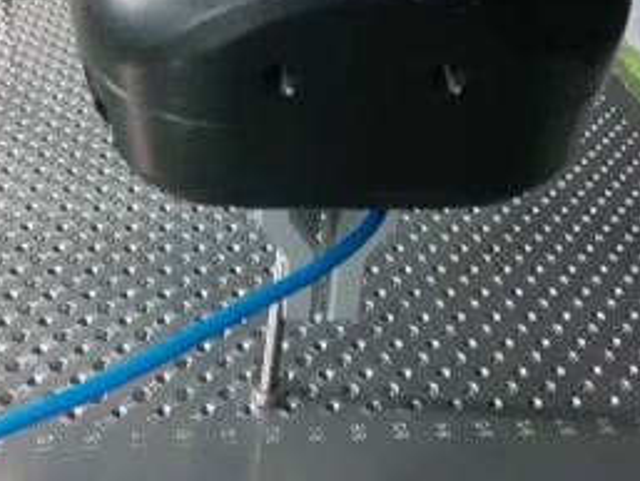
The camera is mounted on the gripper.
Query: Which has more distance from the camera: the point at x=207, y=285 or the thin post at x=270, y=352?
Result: Between the thin post at x=270, y=352 and the point at x=207, y=285, the object deeper in the scene is the point at x=207, y=285.
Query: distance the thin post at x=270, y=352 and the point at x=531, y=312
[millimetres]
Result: The 3D distance between the thin post at x=270, y=352 and the point at x=531, y=312 comes to 167 millimetres.
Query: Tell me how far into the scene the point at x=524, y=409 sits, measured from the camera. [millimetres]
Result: The distance between the camera and the point at x=524, y=409 comes out to 371 millimetres.
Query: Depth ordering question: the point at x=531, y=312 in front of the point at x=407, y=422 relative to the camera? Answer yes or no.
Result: No
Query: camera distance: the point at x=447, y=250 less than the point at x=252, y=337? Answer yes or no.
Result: No
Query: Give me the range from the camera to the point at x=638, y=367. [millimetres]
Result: Relative to the camera, the point at x=638, y=367 sits at a depth of 405 millimetres.
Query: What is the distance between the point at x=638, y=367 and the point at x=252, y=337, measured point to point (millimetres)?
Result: Measured point to point, the point at x=638, y=367 and the point at x=252, y=337 are 201 millimetres apart.
